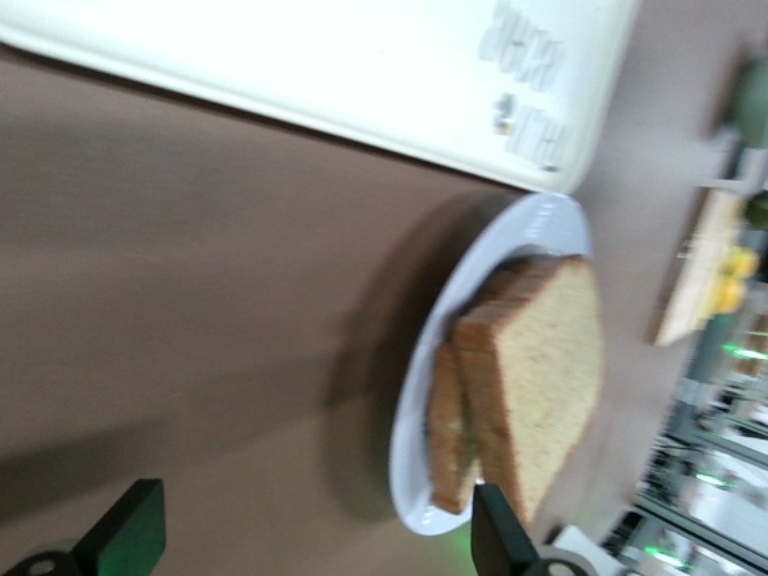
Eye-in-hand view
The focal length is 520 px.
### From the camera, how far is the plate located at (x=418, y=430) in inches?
10.7 inches from the camera.

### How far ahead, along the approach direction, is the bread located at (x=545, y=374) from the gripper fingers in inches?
4.2 inches ahead.

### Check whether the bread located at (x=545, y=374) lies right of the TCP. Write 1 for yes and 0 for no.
1

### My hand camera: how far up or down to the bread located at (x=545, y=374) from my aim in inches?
That's 0.9 inches up, gripper frame.

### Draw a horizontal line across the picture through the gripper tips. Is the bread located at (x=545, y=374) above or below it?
In the picture, the bread located at (x=545, y=374) is above the gripper tips.

